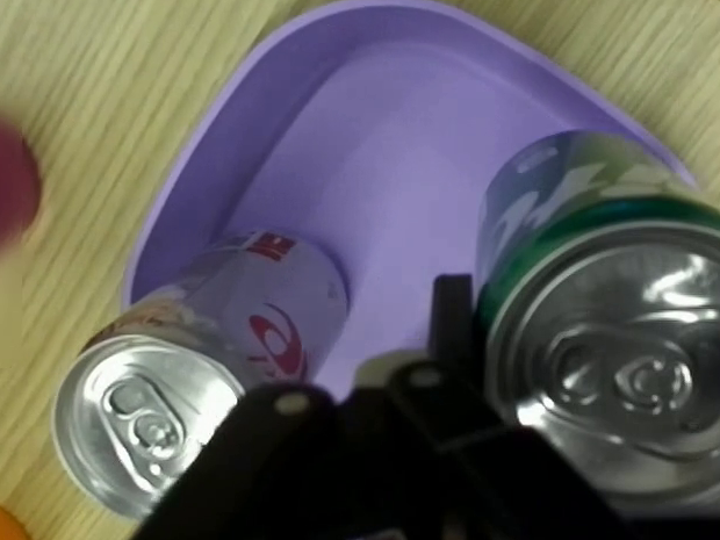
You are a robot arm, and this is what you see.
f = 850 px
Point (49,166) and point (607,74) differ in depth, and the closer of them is point (607,74).
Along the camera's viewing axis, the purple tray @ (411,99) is 30.1 cm out.
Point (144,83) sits 31.6 cm from the camera.
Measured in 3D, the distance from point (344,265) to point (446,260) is 3.9 cm.
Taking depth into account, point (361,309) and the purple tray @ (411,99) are 8.2 cm apart.
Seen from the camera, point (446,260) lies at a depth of 31.5 cm.
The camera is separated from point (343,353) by 33.2 cm.
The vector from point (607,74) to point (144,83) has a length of 16.6 cm.
